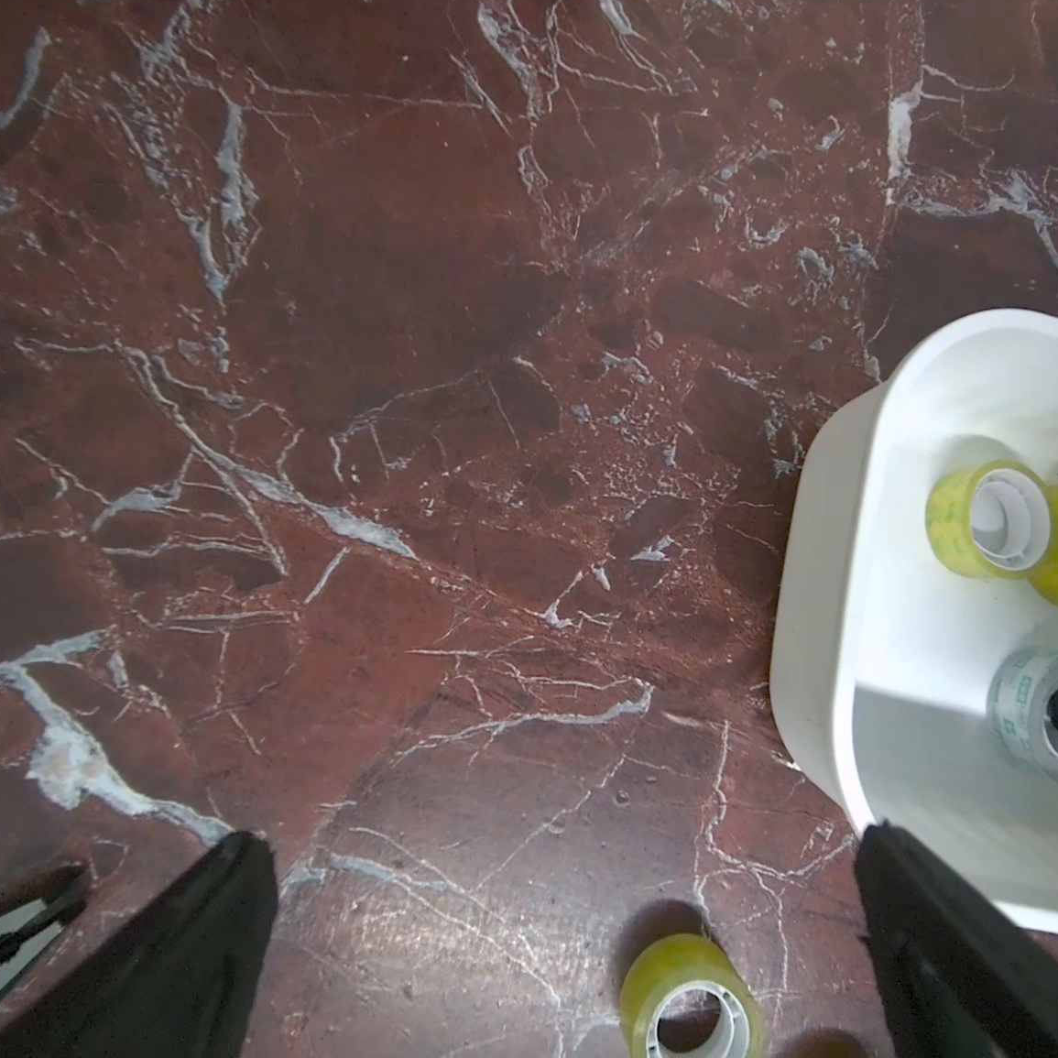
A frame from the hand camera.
Measured across, the tape roll at pixel (989, 525) comes to 4.6 centimetres.
